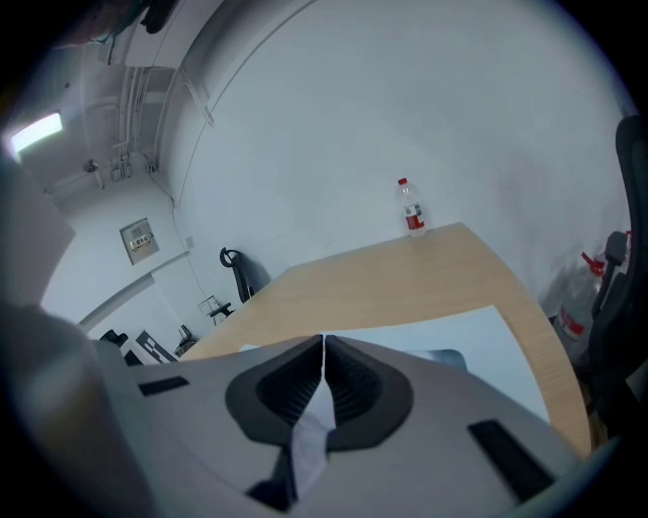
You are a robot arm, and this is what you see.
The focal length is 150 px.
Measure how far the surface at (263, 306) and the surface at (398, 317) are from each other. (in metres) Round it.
0.53 m

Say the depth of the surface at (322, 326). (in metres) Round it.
0.34 m

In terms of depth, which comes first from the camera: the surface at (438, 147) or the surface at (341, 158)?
the surface at (438, 147)

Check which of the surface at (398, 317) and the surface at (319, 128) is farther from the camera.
the surface at (319, 128)

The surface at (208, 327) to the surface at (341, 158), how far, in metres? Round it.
2.58 m

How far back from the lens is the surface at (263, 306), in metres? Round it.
0.61 m

